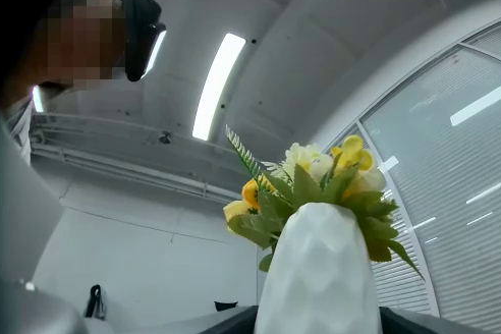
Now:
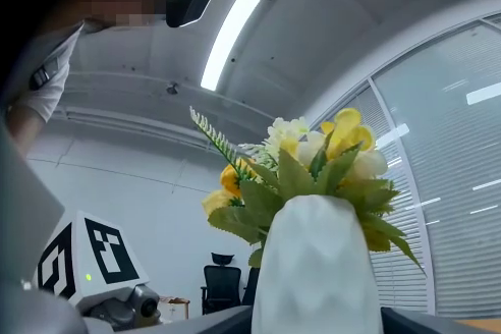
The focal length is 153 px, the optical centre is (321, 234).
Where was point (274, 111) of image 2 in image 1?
[265, 156]
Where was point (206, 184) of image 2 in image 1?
[205, 230]
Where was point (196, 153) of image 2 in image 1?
[193, 199]
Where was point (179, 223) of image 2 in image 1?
[180, 272]
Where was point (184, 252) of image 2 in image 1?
[187, 302]
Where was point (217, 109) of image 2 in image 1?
[210, 157]
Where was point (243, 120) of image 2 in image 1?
[238, 166]
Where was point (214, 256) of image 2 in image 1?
[217, 304]
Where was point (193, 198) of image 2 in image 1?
[193, 246]
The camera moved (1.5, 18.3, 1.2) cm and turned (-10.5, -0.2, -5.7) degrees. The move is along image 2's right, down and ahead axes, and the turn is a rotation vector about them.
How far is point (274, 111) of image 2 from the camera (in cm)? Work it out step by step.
Match in image 1: (265, 156)
Lens distortion: too large to triangulate
Depth: about 223.2 cm
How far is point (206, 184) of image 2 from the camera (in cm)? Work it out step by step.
Match in image 1: (205, 230)
Lens distortion: too large to triangulate
Depth: about 206.1 cm
